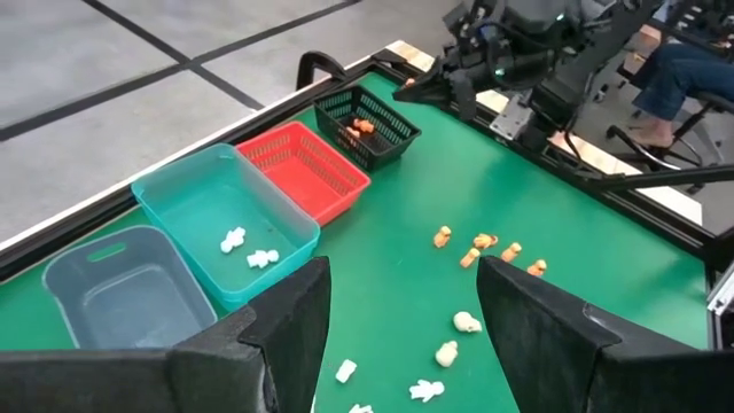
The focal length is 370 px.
(1) Moving the teal bin at (208, 195) which way, right or left, would make it less off-centre in the picture?
Solution: right
(2) Pushed sideways the long way to the frame's border, which border does the grey bin at (131, 298) hit, right or left?
Solution: right
(3) If someone blew on the teal bin at (208, 195) from the side facing away from the middle of the photo, which way would it drift in the image, left or right?
Solution: right
(4) Suppose a robot must pull the grey bin at (131, 298), not push it, so it ends up further off-centre in the image. Which side of the grey bin at (131, 298) should the gripper hold, right or left?
Solution: left
